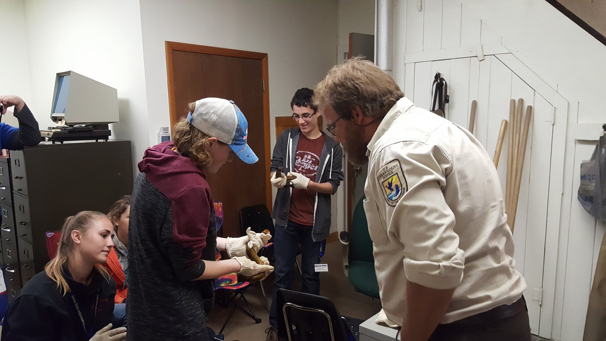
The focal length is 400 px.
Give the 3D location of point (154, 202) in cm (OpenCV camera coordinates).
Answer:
(-45, 10, 121)

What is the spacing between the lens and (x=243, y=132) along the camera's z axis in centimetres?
137

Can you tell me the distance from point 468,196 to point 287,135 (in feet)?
6.54

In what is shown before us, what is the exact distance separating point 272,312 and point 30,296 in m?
1.56

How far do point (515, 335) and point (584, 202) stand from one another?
1.50 meters

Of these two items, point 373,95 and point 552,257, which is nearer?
point 373,95

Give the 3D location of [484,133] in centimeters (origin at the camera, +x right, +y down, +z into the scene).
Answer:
(119, -24, 260)

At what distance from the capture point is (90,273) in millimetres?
1776

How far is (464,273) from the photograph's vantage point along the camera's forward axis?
1.05 meters

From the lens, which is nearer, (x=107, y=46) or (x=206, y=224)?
(x=206, y=224)

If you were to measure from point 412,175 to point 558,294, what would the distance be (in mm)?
2066

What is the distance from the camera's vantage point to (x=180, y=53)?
3.04 metres

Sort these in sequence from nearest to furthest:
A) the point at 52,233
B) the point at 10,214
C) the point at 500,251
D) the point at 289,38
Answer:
the point at 500,251, the point at 52,233, the point at 10,214, the point at 289,38

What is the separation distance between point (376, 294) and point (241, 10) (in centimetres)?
256

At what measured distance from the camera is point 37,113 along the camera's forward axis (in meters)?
4.41

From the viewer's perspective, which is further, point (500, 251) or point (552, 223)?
point (552, 223)

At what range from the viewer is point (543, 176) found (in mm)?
2389

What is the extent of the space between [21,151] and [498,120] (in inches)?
120

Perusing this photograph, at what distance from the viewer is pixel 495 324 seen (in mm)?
1061

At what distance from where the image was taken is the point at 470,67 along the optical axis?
2.58 meters

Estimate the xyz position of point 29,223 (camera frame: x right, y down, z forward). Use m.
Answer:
(-1.78, 0.35, 2.59)

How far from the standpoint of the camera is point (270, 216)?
3.63 metres

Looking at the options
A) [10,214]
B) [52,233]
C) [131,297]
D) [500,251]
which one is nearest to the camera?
[500,251]
